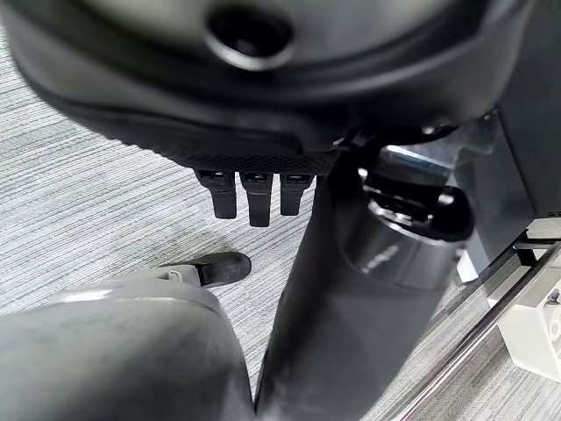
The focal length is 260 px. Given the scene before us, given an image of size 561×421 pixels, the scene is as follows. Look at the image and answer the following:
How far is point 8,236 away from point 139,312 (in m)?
0.55

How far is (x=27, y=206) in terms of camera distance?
1.524 feet

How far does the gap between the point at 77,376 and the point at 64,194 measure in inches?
20.22

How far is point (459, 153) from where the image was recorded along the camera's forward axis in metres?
0.06

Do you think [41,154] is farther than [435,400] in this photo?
No

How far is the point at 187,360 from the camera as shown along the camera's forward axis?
0.336 ft

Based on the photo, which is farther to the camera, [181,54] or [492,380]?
[492,380]

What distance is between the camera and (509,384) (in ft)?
2.98

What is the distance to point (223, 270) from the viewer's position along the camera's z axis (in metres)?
0.55

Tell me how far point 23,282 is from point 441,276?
2.145 ft

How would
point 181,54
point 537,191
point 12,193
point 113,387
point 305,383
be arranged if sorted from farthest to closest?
point 537,191 → point 12,193 → point 113,387 → point 305,383 → point 181,54

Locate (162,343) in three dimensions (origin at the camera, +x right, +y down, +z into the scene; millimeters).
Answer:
(-49, 46, 100)

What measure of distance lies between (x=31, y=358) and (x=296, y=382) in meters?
0.11

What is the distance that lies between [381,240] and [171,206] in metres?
0.56

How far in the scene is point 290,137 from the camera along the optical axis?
6.1 cm

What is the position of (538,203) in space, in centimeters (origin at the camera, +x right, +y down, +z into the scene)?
(69.2, -4.9, 74.7)

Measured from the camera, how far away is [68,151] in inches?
19.25

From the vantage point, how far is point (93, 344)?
4.86 inches

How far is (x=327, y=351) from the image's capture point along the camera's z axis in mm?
78

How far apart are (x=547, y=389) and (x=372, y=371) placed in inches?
56.79

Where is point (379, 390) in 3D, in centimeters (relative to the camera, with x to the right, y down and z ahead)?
(2.7, 5.2, 8.2)

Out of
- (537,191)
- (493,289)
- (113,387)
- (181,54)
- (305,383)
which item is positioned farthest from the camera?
(493,289)

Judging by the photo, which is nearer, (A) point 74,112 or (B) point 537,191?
(A) point 74,112
